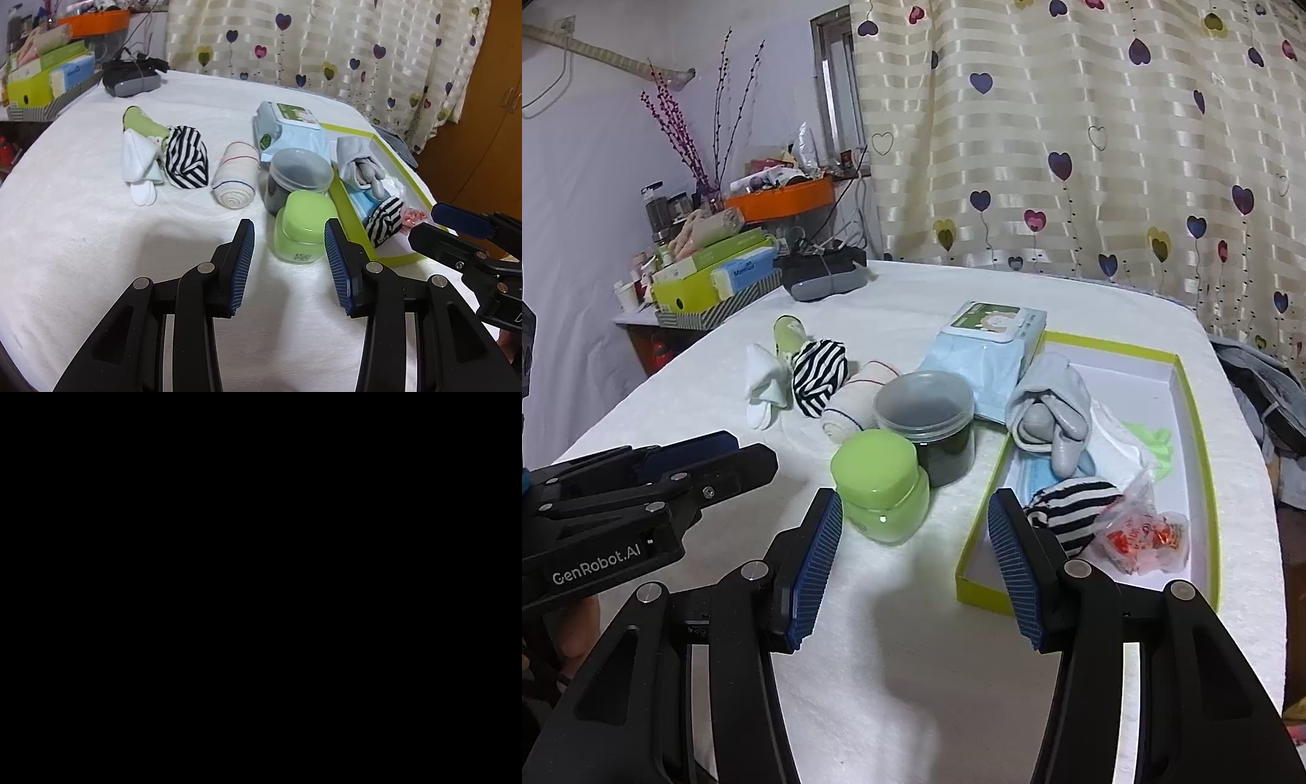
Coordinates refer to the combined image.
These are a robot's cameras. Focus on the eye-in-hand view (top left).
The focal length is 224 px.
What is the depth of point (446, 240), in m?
0.099
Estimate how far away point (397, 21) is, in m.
0.707
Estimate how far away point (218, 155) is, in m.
0.311
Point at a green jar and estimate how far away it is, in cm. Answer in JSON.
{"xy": [304, 229], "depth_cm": 17.5}
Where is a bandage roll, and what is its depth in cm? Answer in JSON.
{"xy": [234, 180], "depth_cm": 22.1}
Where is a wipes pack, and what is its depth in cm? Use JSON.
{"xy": [288, 128], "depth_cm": 28.7}
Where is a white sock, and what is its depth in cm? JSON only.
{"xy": [138, 164], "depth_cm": 19.1}
